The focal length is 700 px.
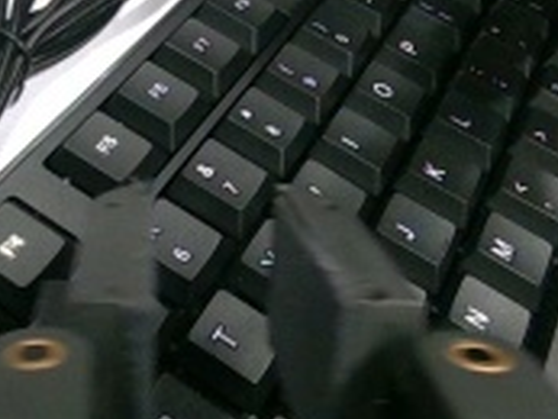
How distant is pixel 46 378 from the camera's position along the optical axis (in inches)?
2.49

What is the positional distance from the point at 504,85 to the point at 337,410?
127 millimetres

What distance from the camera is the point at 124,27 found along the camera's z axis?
0.188m

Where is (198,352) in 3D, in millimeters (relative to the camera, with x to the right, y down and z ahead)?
(-14, 25, 120)

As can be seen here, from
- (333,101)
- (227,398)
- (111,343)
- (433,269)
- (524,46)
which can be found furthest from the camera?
(524,46)

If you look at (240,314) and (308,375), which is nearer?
(308,375)

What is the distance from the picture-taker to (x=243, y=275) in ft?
0.431

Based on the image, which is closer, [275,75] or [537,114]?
[275,75]

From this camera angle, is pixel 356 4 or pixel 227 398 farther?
pixel 356 4

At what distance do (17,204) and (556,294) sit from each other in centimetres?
11.1

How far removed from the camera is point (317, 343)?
84 millimetres

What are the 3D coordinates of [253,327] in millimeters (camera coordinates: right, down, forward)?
(-5, 21, 126)

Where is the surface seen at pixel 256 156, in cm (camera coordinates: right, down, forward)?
(-0.5, -1.1, 15.1)

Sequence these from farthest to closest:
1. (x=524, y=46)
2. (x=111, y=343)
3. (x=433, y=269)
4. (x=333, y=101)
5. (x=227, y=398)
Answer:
(x=524, y=46), (x=333, y=101), (x=433, y=269), (x=227, y=398), (x=111, y=343)

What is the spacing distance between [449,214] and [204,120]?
0.182 feet

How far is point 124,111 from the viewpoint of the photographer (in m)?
0.145

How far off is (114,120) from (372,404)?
0.285ft

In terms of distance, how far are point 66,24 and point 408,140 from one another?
8.9 cm

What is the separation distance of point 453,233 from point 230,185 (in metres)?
0.047

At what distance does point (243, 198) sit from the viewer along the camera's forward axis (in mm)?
140

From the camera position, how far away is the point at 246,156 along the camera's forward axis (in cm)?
15.0

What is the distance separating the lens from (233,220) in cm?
13.8

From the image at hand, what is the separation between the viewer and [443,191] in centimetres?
15.8
